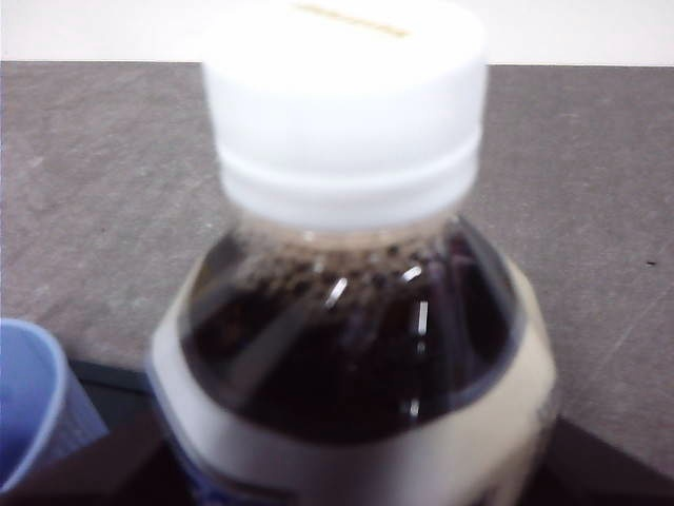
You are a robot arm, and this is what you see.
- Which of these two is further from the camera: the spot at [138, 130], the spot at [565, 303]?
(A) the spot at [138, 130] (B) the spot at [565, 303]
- A
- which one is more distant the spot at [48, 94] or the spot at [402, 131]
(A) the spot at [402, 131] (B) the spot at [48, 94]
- B
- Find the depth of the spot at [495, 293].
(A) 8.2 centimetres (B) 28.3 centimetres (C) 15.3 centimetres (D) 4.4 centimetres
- B
